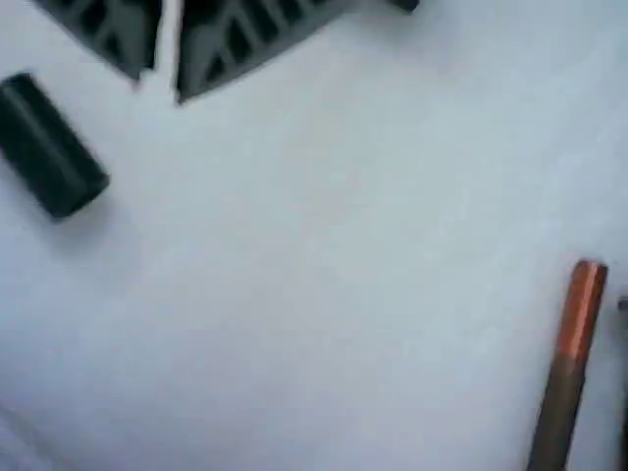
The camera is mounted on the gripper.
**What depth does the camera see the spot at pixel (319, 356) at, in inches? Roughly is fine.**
11 in.

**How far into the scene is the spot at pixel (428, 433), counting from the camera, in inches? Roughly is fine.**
11 in.

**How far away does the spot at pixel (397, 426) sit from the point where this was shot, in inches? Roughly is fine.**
11 in.

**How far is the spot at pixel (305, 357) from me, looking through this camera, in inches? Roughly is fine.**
11 in.

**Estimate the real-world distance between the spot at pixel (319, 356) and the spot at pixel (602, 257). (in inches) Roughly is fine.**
8 in.

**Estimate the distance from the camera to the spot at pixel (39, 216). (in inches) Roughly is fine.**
10 in.

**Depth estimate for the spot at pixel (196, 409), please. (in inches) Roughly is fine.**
10 in.

